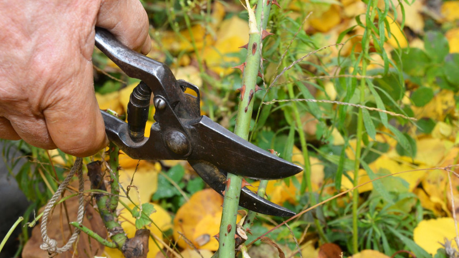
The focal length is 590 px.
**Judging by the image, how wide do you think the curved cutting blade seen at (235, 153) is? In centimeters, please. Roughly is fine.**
2 cm

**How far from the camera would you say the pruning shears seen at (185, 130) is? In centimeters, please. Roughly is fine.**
32 cm

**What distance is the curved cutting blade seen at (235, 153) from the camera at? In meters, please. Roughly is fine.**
0.31 m

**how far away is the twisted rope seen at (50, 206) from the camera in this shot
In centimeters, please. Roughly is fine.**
34 cm

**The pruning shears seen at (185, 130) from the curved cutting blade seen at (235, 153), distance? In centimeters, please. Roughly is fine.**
3 cm

